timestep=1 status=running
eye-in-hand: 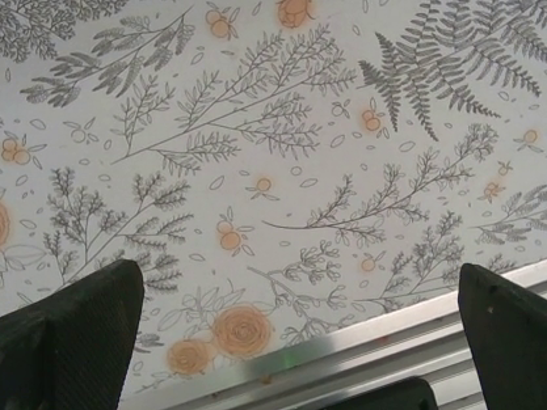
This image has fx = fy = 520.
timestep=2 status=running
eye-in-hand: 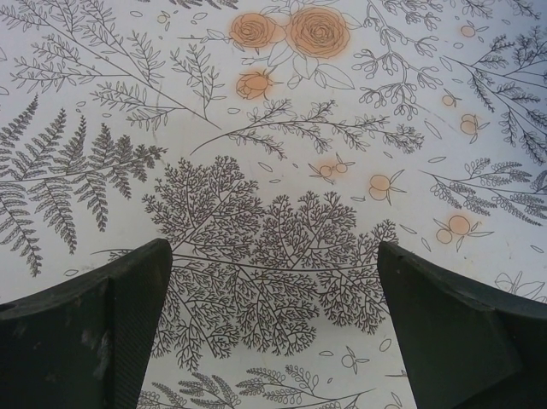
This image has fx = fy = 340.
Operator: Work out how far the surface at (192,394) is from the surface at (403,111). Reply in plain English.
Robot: Between the surface at (192,394) and the surface at (403,111), the distance is 7.4 in.
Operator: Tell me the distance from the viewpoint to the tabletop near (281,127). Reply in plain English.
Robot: The tabletop near (281,127) sits 7.5 in from the camera.
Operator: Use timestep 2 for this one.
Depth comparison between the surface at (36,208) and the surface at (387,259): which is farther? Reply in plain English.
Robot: From the camera's viewpoint, the farther of the surface at (36,208) and the surface at (387,259) is the surface at (36,208).
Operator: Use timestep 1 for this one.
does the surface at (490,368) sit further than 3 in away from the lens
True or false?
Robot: true
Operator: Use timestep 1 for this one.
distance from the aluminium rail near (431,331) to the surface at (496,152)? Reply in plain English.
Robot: The straight-line distance between the aluminium rail near (431,331) and the surface at (496,152) is 5.3 in.
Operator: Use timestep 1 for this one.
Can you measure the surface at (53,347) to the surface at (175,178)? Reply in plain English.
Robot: Straight-line distance, the surface at (53,347) to the surface at (175,178): 9.4 in.
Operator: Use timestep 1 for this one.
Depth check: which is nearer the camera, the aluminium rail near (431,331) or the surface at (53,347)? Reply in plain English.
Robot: Looking at the aluminium rail near (431,331) and the surface at (53,347), the camera sits closer to the surface at (53,347).
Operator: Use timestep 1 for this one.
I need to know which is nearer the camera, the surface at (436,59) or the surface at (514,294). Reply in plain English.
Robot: Between the surface at (436,59) and the surface at (514,294), the one closer to the camera is the surface at (514,294).
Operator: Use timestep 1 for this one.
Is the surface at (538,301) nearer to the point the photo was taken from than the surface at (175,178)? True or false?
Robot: true
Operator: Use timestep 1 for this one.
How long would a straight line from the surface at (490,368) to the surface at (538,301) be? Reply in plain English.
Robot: Between the surface at (490,368) and the surface at (538,301), the distance is 1.0 in.
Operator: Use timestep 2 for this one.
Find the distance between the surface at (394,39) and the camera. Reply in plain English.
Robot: The range from the camera to the surface at (394,39) is 8.3 in.
